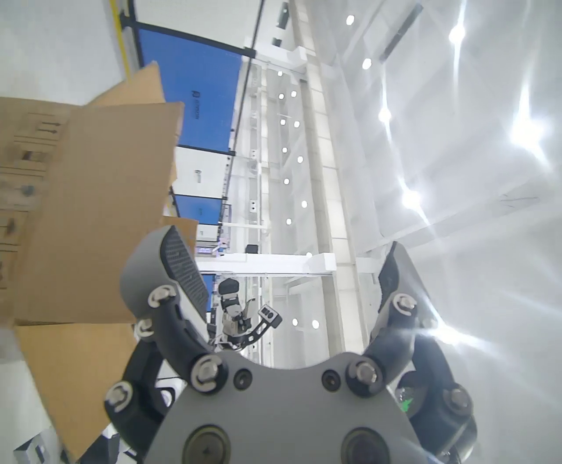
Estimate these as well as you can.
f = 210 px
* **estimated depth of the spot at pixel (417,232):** 4.1 meters
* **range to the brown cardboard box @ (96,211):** 0.2 meters
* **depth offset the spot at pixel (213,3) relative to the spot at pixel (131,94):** 1.3 meters
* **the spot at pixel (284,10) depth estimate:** 6.2 meters
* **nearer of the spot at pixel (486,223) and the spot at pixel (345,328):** the spot at pixel (486,223)
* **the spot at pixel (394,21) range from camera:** 4.1 meters
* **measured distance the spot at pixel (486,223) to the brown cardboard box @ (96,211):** 4.3 meters
